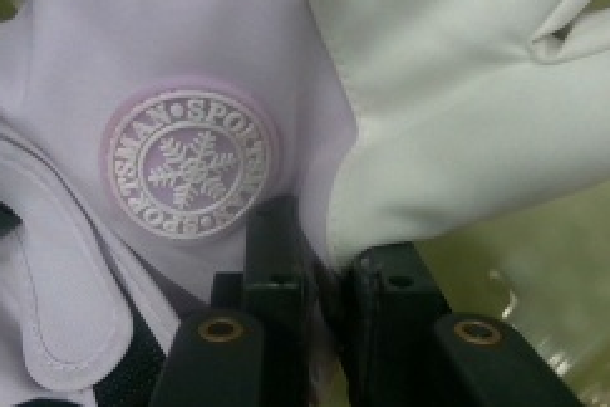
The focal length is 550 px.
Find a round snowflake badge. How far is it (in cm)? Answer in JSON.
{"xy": [192, 149], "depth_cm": 8.8}
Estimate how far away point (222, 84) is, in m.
0.084
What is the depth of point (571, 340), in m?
0.164
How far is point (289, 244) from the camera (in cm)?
8.5
